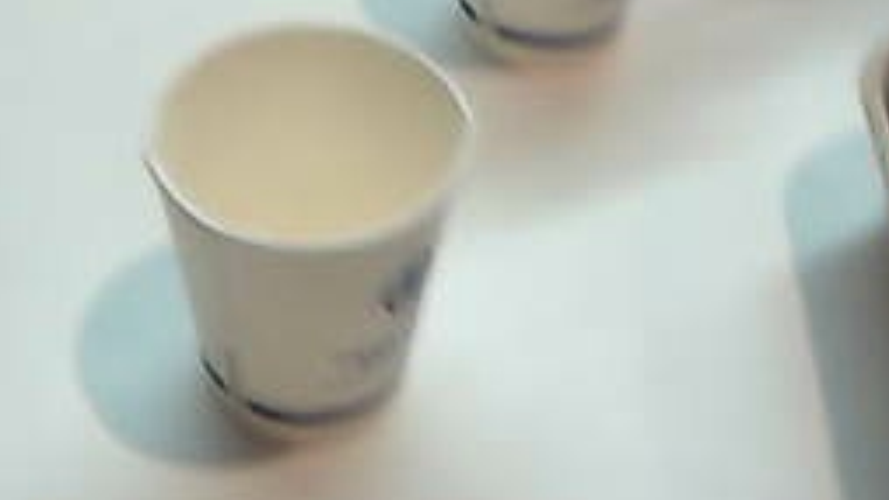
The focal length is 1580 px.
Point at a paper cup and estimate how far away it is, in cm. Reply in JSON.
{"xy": [309, 145], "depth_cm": 40.4}
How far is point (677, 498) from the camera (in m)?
0.387
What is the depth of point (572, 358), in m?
0.418
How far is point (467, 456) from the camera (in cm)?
39.7
